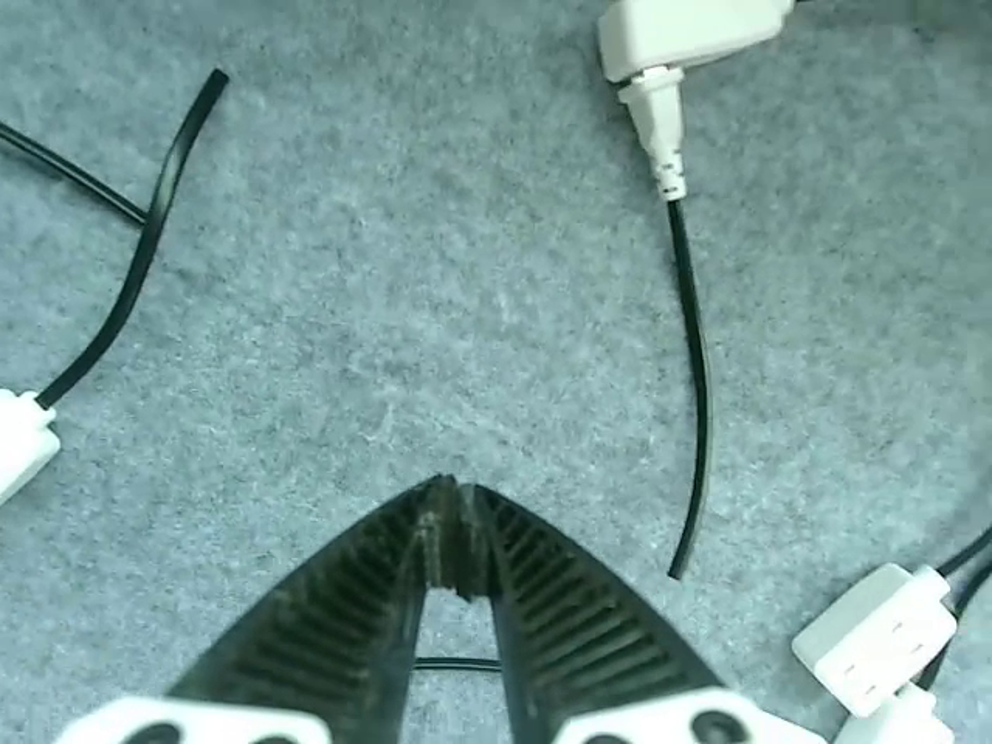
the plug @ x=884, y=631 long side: 6 centimetres
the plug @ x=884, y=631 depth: 24 centimetres
